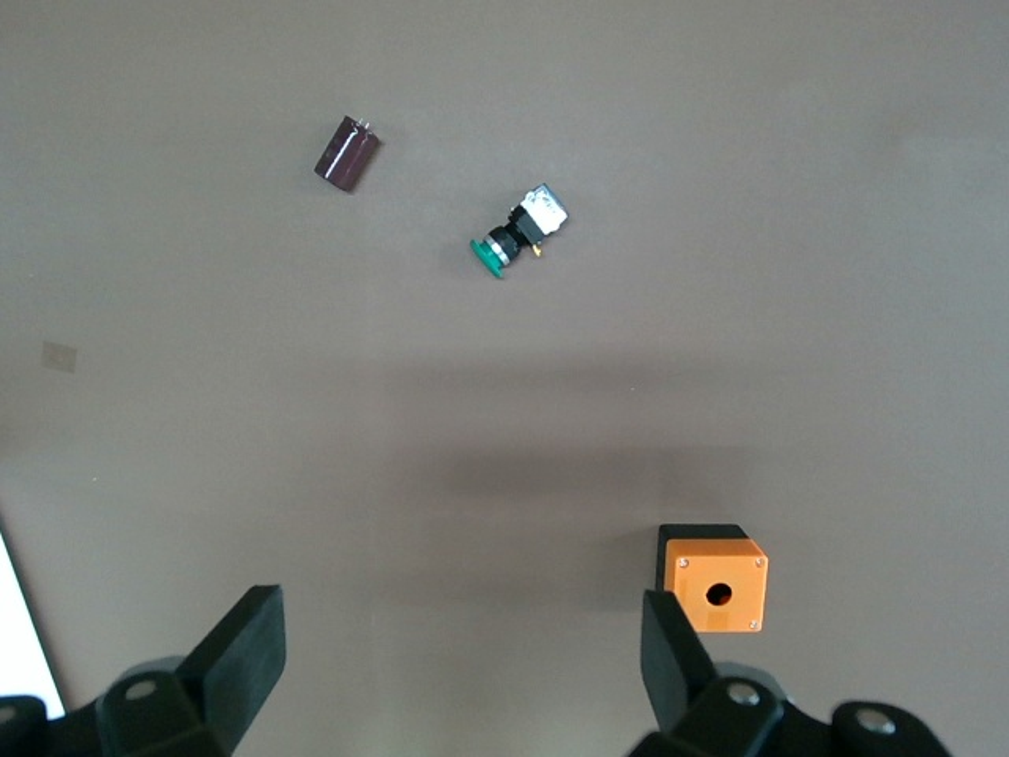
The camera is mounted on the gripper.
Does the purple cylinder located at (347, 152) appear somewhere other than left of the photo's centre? no
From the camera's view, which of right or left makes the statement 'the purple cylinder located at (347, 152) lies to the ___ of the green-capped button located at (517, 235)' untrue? right
